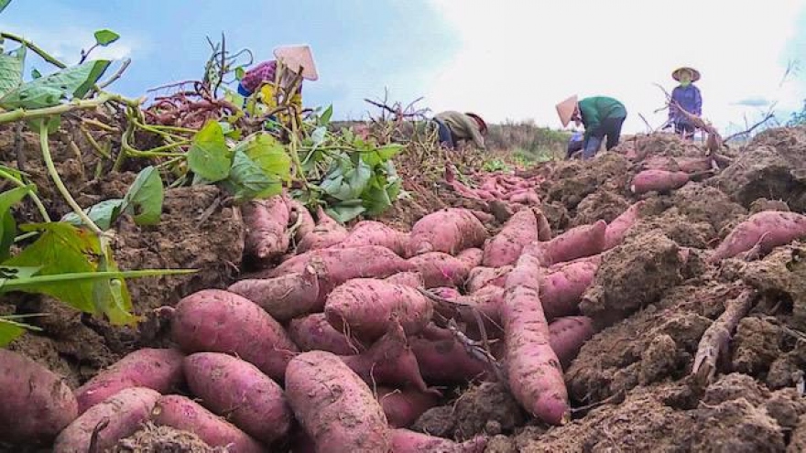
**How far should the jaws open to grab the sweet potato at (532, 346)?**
0.05 meters

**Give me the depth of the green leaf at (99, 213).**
1.28 meters

